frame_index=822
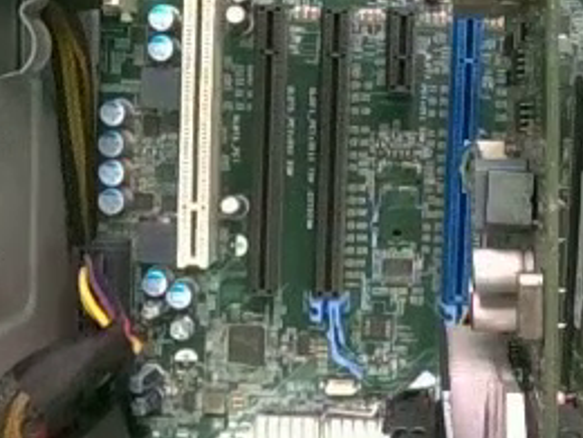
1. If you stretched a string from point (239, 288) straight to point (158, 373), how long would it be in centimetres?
3.8 cm
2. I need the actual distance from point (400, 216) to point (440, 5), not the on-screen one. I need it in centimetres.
6.7 cm
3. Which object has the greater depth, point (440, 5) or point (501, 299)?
Point (440, 5)
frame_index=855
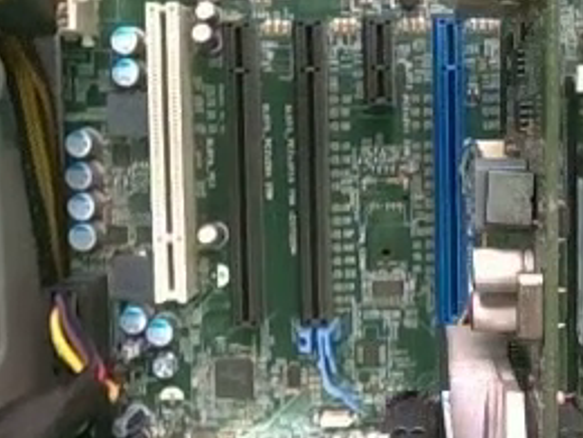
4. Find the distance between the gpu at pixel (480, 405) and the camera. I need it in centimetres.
12.5 cm
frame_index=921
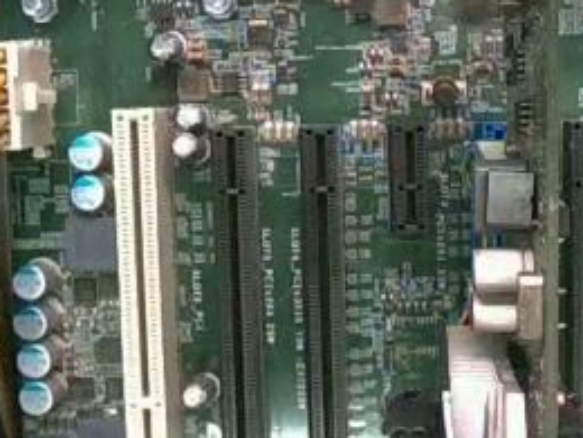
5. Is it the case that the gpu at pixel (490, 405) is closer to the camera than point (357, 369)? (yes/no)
Yes
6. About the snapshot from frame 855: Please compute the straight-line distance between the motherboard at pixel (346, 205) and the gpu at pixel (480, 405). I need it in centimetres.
14.5 cm
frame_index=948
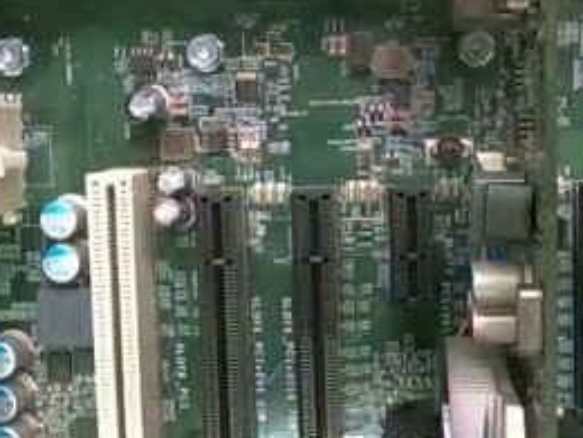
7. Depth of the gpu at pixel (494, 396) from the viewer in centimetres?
12.7 cm
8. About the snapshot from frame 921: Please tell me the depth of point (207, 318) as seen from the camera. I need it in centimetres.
21.7 cm
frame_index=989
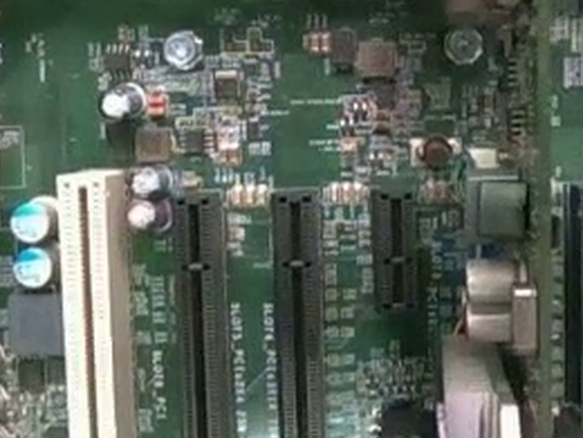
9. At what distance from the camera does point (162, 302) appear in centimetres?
19.2 cm
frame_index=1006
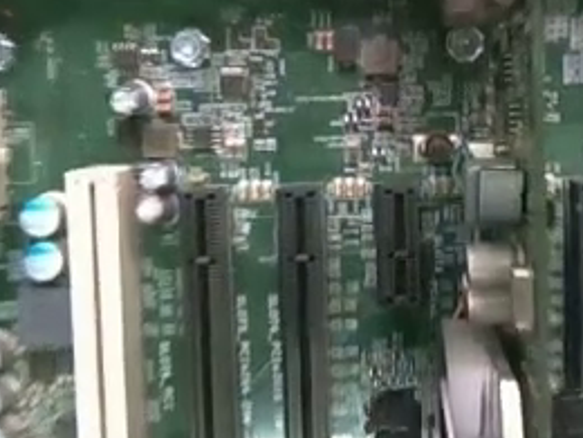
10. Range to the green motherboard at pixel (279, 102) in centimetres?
19.0 cm
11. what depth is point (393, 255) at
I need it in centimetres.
18.9 cm
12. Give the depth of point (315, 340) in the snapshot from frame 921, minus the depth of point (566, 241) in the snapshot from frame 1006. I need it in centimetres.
3.2 cm
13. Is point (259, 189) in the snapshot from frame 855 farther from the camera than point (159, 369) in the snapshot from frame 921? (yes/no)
Yes
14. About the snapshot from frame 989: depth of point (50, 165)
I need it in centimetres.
19.3 cm
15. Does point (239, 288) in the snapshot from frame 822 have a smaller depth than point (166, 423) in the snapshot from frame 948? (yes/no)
No
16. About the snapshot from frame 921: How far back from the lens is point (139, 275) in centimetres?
20.7 cm
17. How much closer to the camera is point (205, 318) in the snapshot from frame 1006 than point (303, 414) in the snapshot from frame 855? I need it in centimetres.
7.9 cm
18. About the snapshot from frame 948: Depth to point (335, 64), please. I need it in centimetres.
19.0 cm
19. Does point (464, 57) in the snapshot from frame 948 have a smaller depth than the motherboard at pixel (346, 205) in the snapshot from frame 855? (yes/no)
Yes
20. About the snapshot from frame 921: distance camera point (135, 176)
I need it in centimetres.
20.5 cm
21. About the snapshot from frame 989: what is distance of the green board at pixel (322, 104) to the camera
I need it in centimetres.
18.5 cm
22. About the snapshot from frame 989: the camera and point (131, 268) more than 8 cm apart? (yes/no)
Yes
